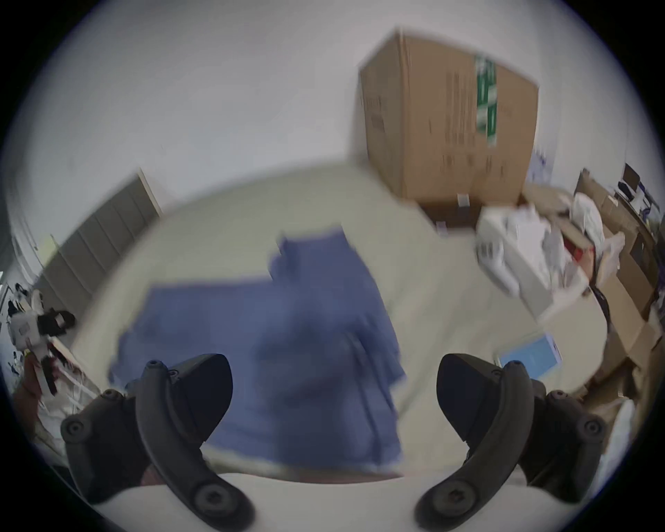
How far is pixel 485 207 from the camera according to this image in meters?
0.501

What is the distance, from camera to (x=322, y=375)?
0.246 meters

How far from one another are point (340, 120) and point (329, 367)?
1084mm

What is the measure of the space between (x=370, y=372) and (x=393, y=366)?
33 millimetres

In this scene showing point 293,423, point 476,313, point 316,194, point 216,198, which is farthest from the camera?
point 216,198

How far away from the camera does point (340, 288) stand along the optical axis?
1.131 ft

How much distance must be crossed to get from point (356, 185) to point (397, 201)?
171mm

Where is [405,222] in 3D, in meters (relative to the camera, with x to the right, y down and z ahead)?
(0.183, -0.111, 0.468)

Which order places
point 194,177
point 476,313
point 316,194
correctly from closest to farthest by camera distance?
point 476,313
point 316,194
point 194,177

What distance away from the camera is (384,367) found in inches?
9.62

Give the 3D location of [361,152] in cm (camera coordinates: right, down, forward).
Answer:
(16.3, -62.8, 96.7)

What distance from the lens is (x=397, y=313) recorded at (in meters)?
0.302

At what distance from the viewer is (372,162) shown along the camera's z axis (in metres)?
0.832

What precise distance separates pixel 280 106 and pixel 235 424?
119.6cm

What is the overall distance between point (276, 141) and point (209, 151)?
42.4 centimetres

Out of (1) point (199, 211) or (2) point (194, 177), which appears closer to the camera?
(1) point (199, 211)

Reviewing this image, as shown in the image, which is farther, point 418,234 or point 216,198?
point 216,198

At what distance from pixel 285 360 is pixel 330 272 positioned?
0.180 metres

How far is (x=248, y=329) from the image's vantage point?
1.014 feet

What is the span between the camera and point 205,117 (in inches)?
29.03

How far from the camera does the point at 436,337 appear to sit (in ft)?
0.862

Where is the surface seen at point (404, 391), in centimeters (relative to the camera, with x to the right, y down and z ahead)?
(9.6, 16.7, 21.6)

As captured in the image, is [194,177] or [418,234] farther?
[194,177]
